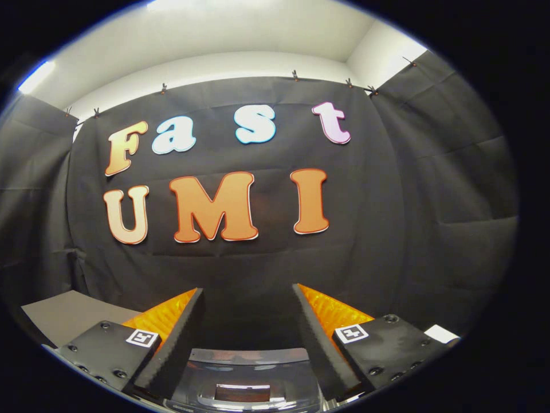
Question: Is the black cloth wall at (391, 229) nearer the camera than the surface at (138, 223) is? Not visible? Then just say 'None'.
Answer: No.

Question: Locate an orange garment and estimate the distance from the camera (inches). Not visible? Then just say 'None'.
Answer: None

